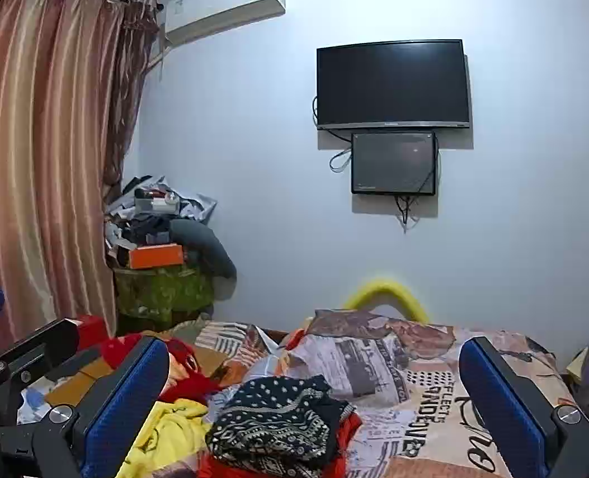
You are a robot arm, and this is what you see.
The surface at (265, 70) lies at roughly 5.8 ft from the camera.
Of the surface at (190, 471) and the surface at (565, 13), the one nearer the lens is the surface at (190, 471).
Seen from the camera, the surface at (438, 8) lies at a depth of 4.4 ft.
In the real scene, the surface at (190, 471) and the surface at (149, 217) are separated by 4.8 ft, point to point.
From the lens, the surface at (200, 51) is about 6.3 ft away.
